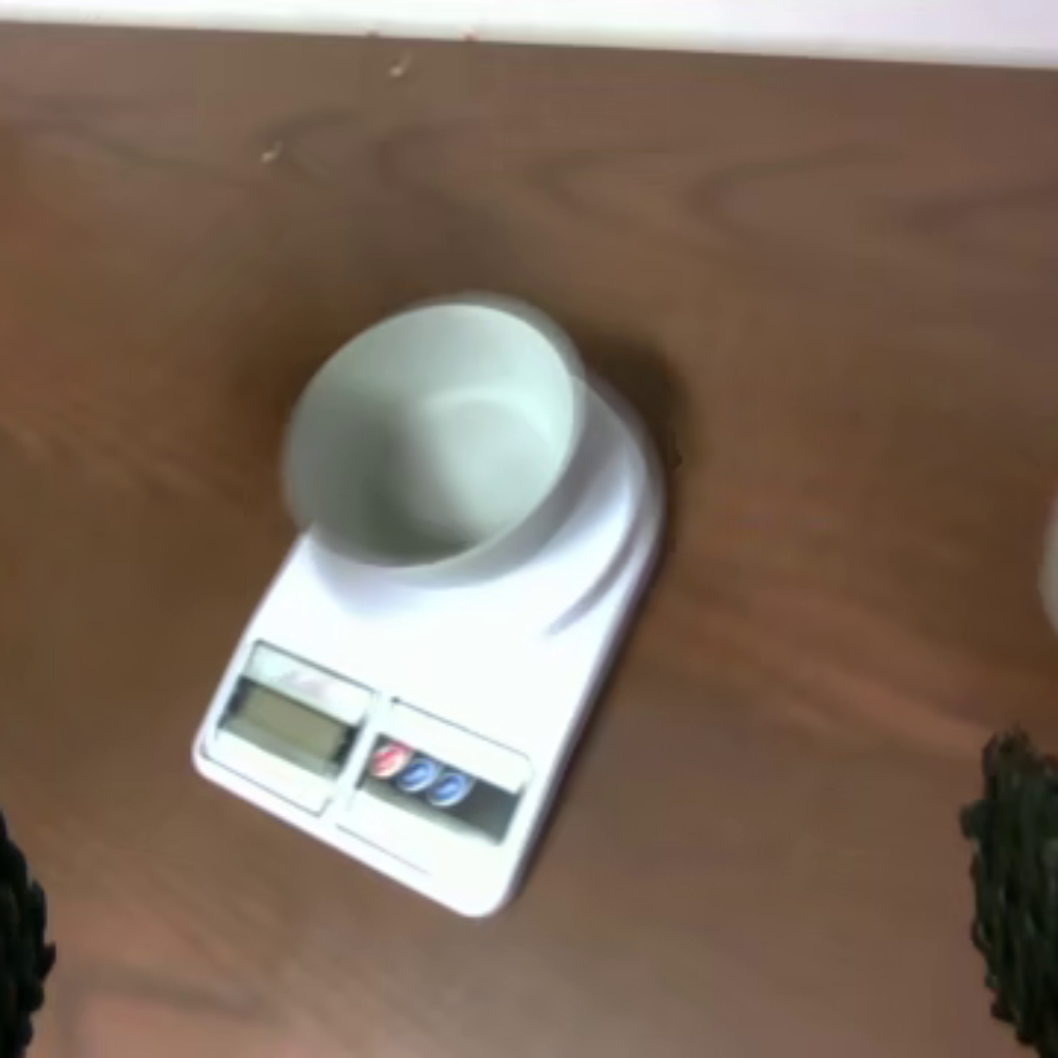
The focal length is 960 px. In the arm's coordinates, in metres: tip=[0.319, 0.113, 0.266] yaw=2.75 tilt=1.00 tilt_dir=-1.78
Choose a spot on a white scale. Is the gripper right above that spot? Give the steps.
White scale: at (392, 730)
Going straight down, the gripper lands at: (692, 1032)
Error right in the picture ≈ -0.105 m
Error up in the picture ≈ 0.107 m
Picture right, in the arm's axes = (cos(yaw), sin(yaw)) = (cos(2.75), sin(2.75)) = (-0.924, 0.382)
Picture up, in the arm's axes = (-sin(yaw), cos(yaw)) = (-0.382, -0.924)
Move = error right * picture right + error up * picture up = -0.105 * (-0.924, 0.382) + 0.107 * (-0.382, -0.924) = (0.056, -0.139) m
Goal = tip + move = (0.319, 0.113) + (0.056, -0.139) = (0.375, -0.026) m
Length of the move = sqrt(0.056^2 + (-0.139)^2) = 0.150 m
Lined up (within 0.02 m)? 0.150 >= 0.02, so no
